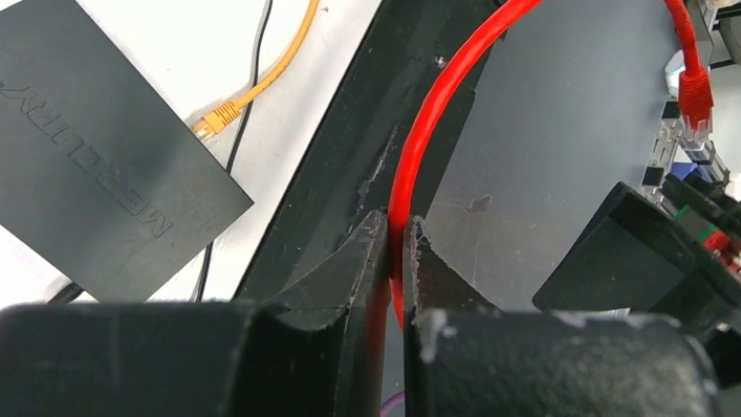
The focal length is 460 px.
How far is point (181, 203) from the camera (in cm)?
27.3
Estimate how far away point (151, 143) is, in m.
0.26
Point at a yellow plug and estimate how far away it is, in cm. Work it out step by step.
Pixel: (216, 121)
Edge pixels: (196, 134), (238, 106)
Size in the image = sqrt((238 - 196)**2 + (134 - 106)**2) = 50 px
Actual size ~ 3.2 cm
Depth = focal length * actual size / size in the image = 460 * 3.2 / 50 = 29.4 cm
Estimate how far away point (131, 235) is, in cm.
25.8
